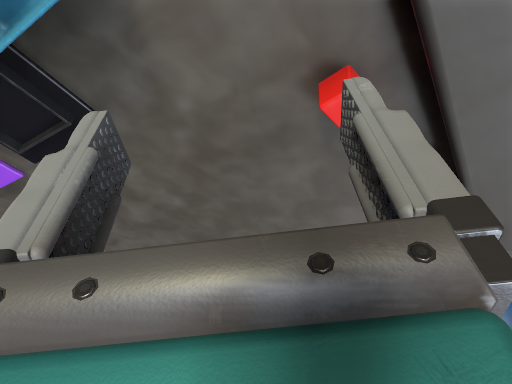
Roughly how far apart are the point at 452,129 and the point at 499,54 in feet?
0.25

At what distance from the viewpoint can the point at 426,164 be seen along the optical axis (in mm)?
93

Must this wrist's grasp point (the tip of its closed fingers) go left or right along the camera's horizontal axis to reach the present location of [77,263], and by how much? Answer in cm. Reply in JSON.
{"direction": "left", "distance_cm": 2.4}

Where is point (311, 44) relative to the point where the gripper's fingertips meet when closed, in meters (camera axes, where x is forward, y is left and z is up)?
(0.151, -0.059, 0.098)

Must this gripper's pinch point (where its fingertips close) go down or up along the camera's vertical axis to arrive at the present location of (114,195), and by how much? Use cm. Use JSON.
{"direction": "down", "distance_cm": 3.0}

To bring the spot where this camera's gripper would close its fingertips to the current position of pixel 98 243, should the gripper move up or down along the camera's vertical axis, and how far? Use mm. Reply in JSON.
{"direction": "down", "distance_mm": 46}

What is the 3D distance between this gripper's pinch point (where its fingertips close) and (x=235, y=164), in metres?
0.30

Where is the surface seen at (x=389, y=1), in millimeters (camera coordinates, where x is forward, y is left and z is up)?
(267, -102, 145)

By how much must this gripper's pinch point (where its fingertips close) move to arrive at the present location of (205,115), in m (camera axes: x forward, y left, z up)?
(0.231, 0.044, 0.054)

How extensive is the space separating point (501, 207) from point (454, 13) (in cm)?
27.0

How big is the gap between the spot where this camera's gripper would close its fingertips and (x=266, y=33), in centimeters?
18.1

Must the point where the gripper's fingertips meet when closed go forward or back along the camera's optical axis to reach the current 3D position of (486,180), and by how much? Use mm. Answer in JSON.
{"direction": "forward", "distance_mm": 218}

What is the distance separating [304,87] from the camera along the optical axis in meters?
0.34

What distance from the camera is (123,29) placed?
305mm

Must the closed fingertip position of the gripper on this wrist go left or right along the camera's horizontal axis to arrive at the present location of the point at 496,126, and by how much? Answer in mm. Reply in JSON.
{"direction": "right", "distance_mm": 222}

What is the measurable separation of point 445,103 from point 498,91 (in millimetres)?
37

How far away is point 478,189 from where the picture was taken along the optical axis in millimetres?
383

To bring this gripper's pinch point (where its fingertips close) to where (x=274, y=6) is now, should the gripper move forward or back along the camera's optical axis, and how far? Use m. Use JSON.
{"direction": "forward", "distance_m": 0.127}

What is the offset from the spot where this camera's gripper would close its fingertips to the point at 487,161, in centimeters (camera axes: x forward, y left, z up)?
(19.4, -23.9, 0.1)

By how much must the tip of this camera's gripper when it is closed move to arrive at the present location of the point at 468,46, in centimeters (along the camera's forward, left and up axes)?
(9.8, -16.2, 7.4)
